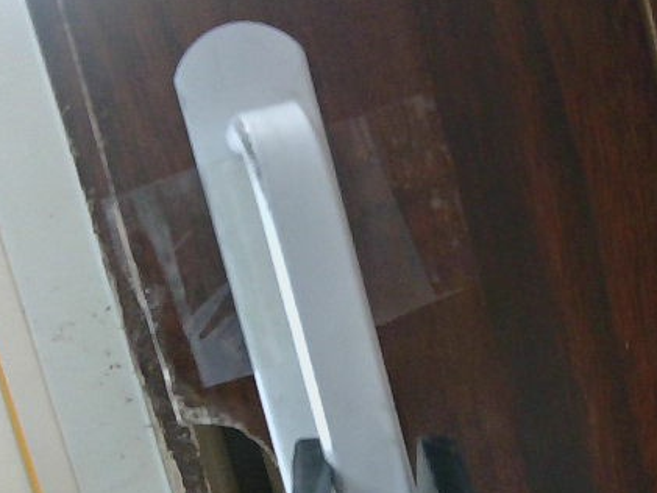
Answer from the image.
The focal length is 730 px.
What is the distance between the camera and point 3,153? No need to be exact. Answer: 22 cm
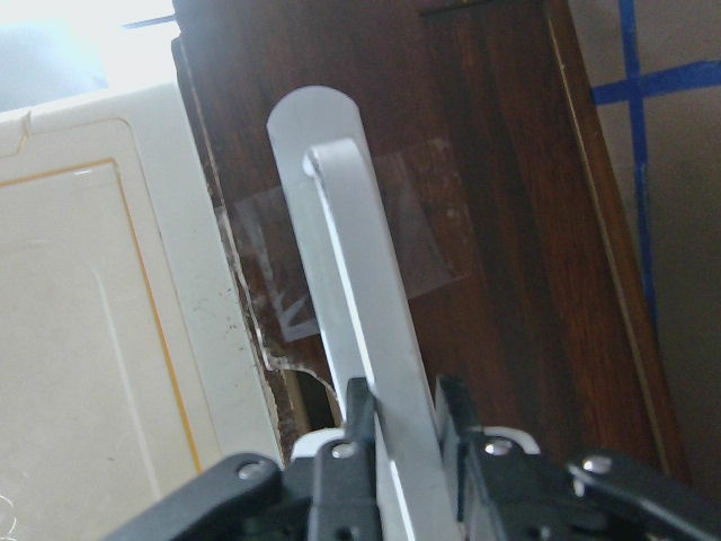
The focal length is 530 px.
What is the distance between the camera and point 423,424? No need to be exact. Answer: 14 cm
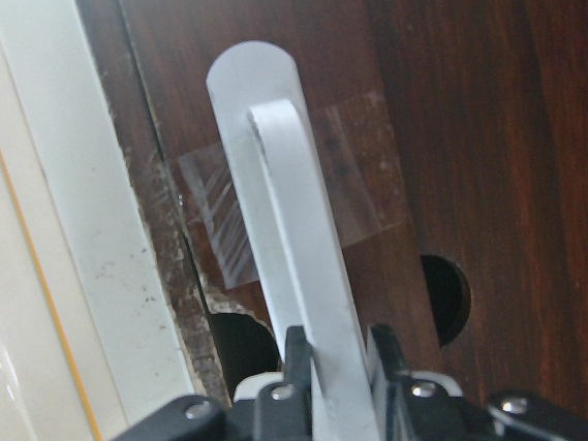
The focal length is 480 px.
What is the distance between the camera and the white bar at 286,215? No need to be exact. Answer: 14 cm
